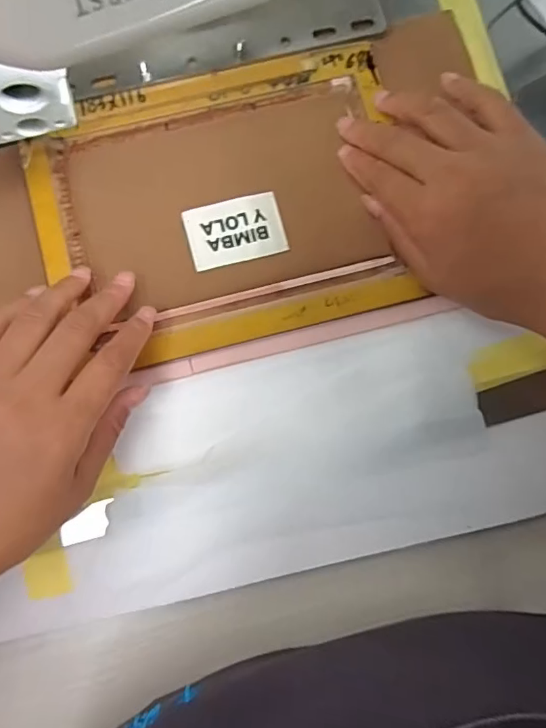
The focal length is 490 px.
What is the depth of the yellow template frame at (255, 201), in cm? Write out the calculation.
Edges: (21, 164), (379, 85)
Actual size ≈ 22.5 cm
Size in pixels = sqrt((379 - 21)^2 + (164 - 85)^2) = 367 px
Distance from the camera = focal length * actual size / size in pixels = 490 * 22.5 / 367 = 30.0 cm
